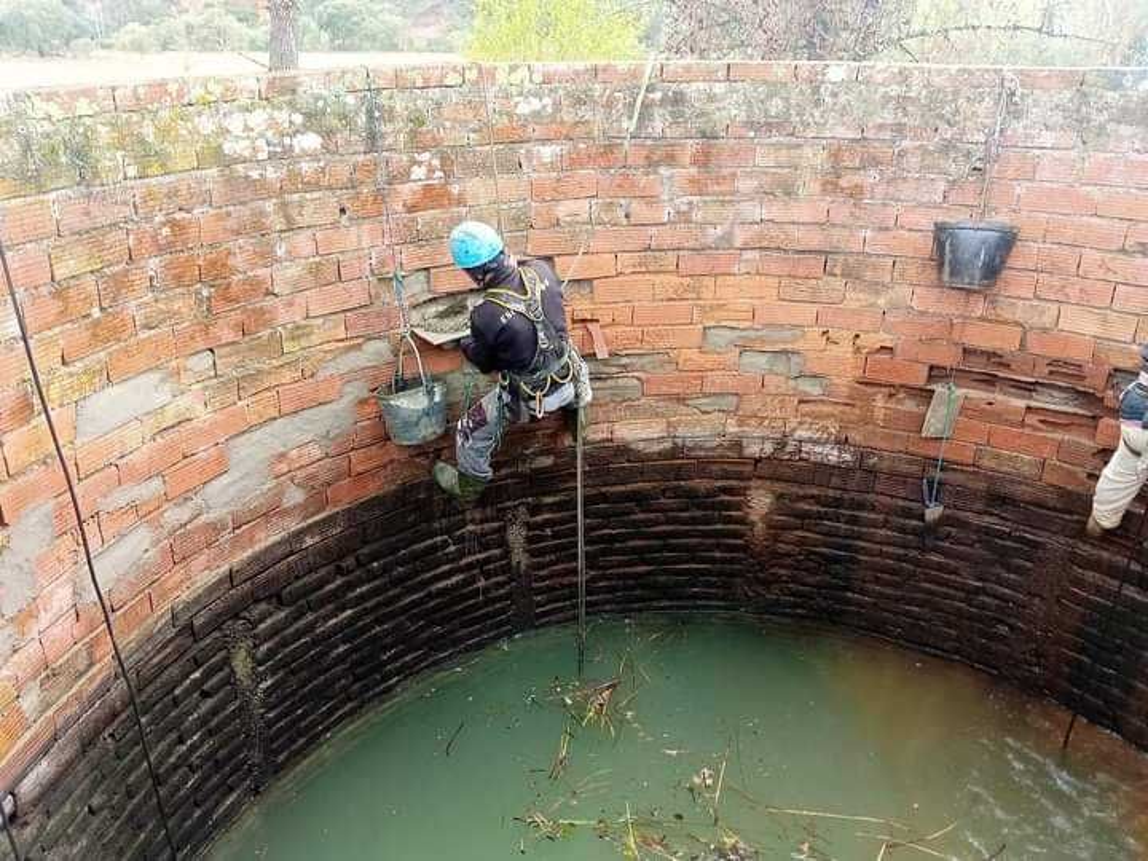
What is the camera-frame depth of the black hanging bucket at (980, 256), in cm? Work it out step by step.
Opposite edges: (933, 243), (1016, 243)
True size across the line of sight ≈ 34.9 cm
Apparent size = 1016 - 933 = 83 px
Focal length ≈ 920 px
Distance = focal length · true size / apparent size = 920 · 34.9 / 83 = 386.8 cm
